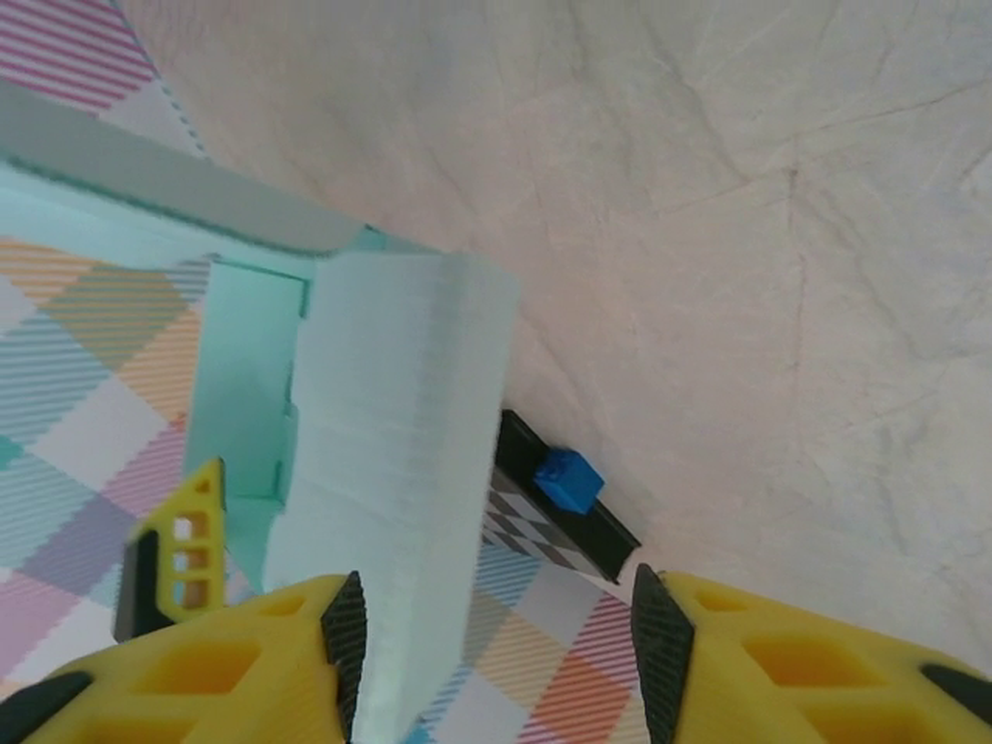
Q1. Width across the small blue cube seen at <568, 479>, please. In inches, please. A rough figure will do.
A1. 2 in

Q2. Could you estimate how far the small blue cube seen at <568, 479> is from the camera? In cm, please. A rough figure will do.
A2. 47 cm

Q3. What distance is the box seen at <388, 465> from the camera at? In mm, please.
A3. 143 mm

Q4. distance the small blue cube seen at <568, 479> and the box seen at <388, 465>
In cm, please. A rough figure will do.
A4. 34 cm

